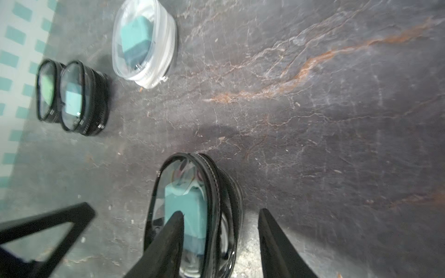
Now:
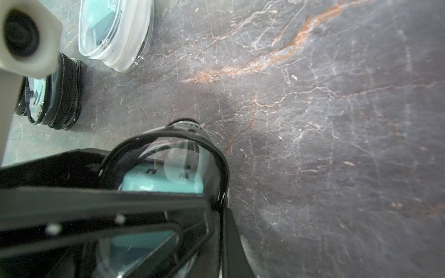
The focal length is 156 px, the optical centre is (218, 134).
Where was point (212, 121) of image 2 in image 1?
[231, 135]
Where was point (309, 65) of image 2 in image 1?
[309, 96]
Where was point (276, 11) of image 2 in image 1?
[283, 49]
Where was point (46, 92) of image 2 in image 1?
[81, 105]
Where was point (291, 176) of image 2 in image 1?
[295, 180]
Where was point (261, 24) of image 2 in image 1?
[271, 59]
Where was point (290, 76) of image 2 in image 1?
[295, 103]
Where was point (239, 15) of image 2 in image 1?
[253, 49]
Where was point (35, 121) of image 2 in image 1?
[70, 130]
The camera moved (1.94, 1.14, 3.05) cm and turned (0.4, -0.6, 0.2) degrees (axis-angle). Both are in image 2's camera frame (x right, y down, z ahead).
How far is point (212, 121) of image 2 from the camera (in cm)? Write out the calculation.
Same point in image 1: (231, 135)
Lens distortion: small
Corrected for the turn = (231, 135) rotated by (-0.4, 0.6, -0.2) degrees = (233, 136)
Shift in x = 233 − 212 = 21 px
Pixels from centre = 233 − 218 = 15 px
Depth = (focal length × move right − pixels from centre × move ahead) ÷ shift = (156 × 1.94 − 15 × 3.05) ÷ 21 = (302.64 − 45.75) ÷ 21 = 256.89 ÷ 21 = 12.2 cm
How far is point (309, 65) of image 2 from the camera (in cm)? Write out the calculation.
Same point in image 1: (309, 96)
Lens distortion: small, but non-square pixels can throw off triangulation
Estimated depth ≈ 9.9 cm
